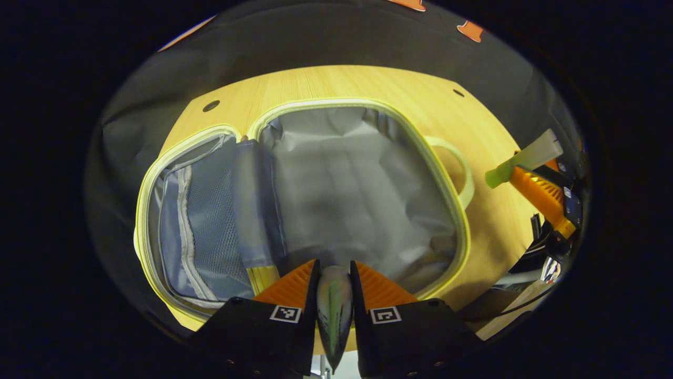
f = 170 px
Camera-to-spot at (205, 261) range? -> ~14.6 centimeters.
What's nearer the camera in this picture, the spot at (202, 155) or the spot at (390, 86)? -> The spot at (202, 155).
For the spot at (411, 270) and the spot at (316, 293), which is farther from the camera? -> The spot at (411, 270).
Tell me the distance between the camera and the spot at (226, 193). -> ~17.8 centimeters.
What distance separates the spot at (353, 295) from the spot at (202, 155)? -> ~28.7 centimeters.
